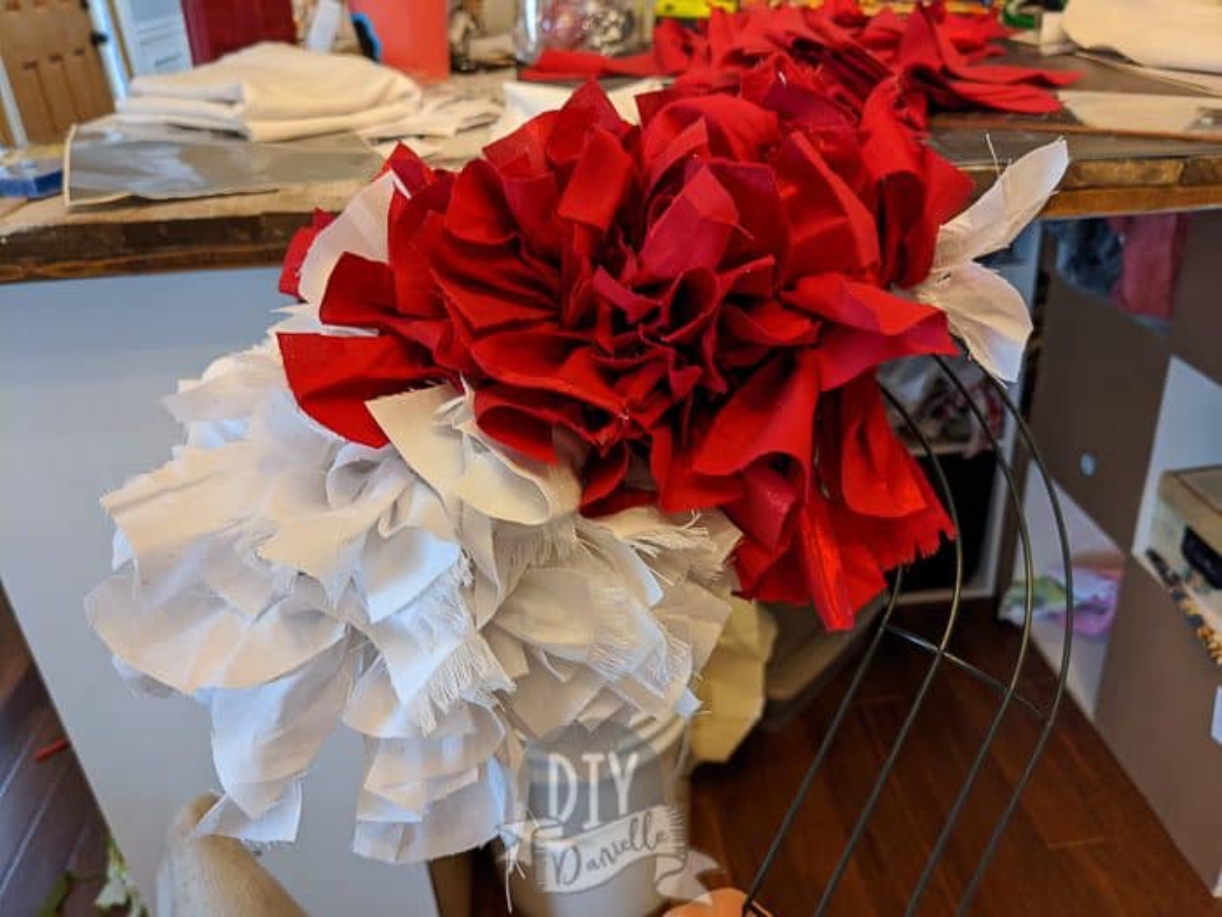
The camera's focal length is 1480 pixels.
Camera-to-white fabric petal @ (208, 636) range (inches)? Around 24.4 inches.
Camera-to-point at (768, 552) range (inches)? Around 24.7 inches.
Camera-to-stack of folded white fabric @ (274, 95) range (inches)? Around 39.2 inches.
